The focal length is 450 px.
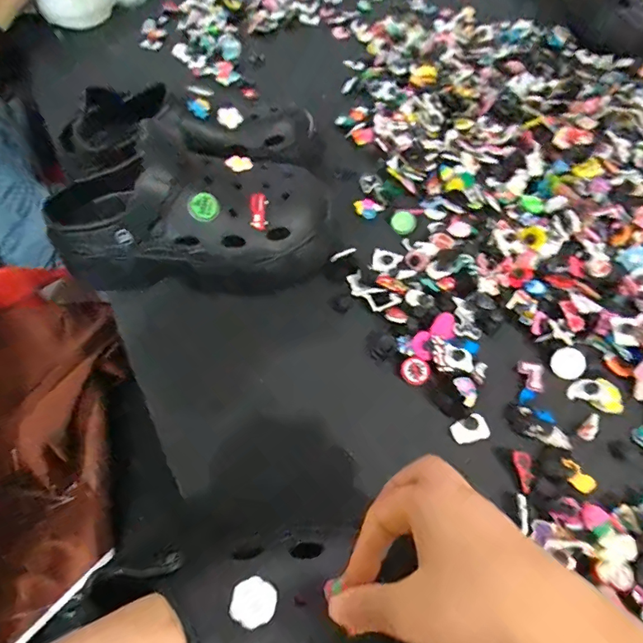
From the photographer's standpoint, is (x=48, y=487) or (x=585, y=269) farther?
(x=48, y=487)

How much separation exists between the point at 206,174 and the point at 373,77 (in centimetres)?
34.2

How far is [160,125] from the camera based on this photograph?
15.91 inches

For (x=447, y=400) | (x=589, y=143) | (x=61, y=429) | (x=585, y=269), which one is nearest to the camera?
(x=447, y=400)

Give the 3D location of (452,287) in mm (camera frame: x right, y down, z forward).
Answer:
(130, -34, 443)

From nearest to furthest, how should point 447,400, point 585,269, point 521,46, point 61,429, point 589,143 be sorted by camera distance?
point 447,400
point 585,269
point 589,143
point 521,46
point 61,429

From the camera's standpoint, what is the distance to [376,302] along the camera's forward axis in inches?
17.03

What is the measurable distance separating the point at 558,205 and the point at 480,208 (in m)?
0.08

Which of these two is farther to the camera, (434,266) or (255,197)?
(434,266)

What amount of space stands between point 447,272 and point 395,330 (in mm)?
92

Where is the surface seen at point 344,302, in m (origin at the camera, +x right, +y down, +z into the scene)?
(0.022, -0.018, 0.437)

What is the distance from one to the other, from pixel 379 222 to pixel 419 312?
13.2cm

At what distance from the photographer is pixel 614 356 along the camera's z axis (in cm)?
40.6

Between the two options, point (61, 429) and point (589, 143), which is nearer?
point (589, 143)

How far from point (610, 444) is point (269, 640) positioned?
0.30 metres

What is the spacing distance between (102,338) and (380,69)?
2.017 feet

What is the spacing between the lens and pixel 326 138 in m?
0.51

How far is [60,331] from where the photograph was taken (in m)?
0.83

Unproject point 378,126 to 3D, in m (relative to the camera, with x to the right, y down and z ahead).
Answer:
(0.071, -0.243, 0.554)

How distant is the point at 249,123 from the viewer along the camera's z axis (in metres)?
0.47

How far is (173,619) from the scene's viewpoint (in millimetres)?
233

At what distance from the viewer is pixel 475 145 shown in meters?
0.55

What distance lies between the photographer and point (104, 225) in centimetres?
39.9
